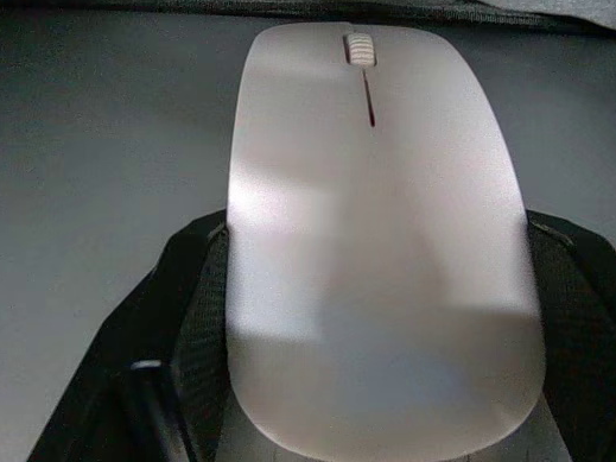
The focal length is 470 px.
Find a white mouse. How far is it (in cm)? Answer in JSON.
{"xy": [386, 340], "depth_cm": 7.7}
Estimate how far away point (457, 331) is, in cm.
7.9
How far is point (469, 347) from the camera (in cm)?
7.8
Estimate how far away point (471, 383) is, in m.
0.076
